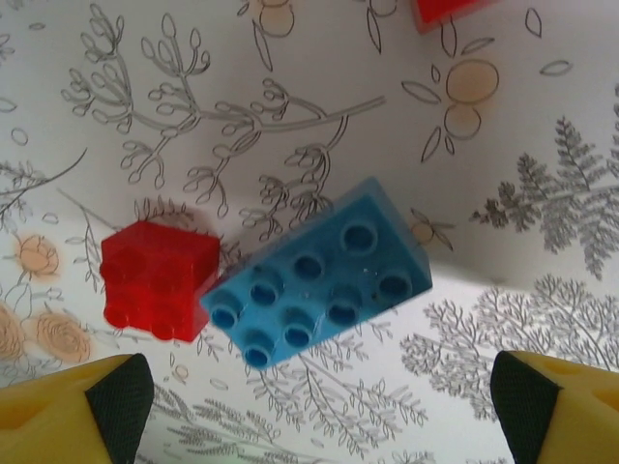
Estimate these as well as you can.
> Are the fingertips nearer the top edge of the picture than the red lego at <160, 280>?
Nope.
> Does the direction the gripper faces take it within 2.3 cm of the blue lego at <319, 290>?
Yep.
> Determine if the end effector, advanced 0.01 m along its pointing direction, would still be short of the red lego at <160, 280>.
Yep.
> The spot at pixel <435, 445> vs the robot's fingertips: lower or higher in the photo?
Lower.
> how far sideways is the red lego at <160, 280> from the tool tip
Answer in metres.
Left 0.049 m.
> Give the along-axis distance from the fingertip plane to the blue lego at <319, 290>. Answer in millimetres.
19 mm.
